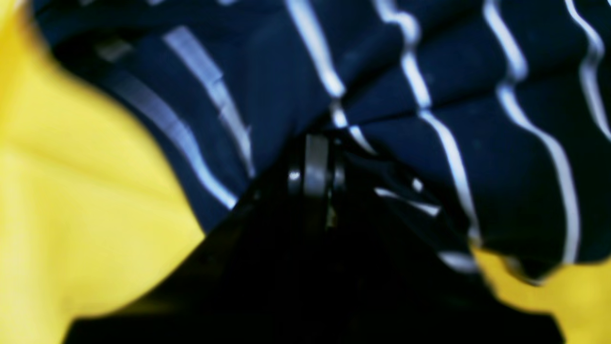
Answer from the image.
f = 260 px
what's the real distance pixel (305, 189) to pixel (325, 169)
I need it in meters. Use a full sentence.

In the real scene, pixel (305, 189) and pixel (325, 169) are separated by 0.011 m, point to point.

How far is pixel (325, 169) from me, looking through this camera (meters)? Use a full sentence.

From the lens, pixel (325, 169) is about 0.098 m away.

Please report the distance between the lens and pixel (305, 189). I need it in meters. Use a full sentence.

The distance between the camera and pixel (305, 189) comes out to 0.098 m.

